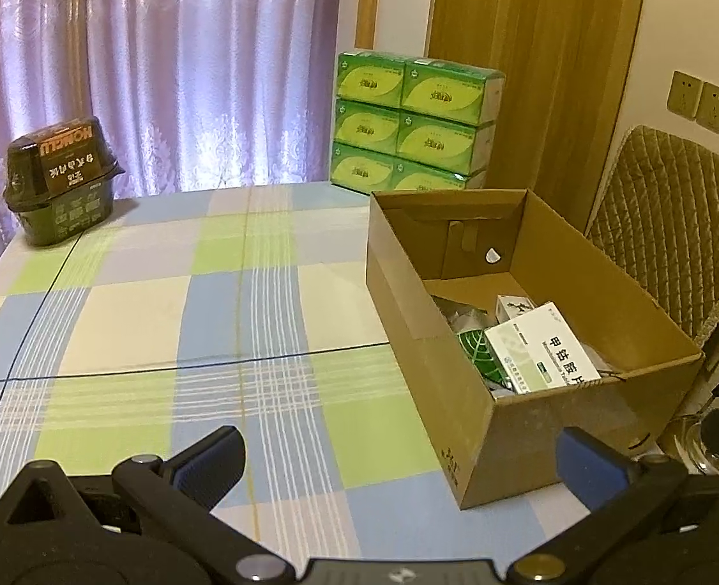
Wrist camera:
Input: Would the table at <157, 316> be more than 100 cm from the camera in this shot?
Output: No.
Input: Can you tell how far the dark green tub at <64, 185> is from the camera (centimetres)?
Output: 61.8 cm.
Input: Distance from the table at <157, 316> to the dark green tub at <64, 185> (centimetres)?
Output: 29.6 cm.
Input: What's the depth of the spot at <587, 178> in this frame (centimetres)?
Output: 102.9 cm.
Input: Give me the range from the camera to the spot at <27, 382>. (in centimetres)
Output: 43.0 cm.
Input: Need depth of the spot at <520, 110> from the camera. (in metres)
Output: 0.889 m.
